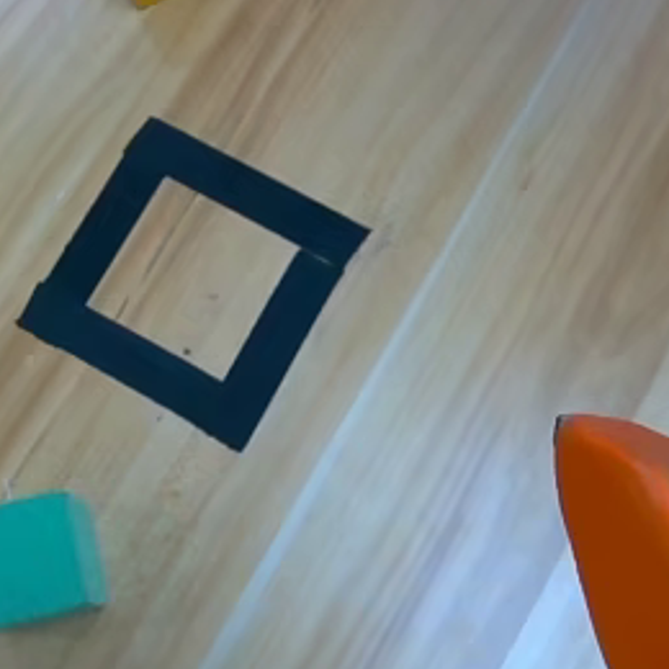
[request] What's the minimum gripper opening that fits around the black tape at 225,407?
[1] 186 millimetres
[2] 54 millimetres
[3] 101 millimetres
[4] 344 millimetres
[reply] 3
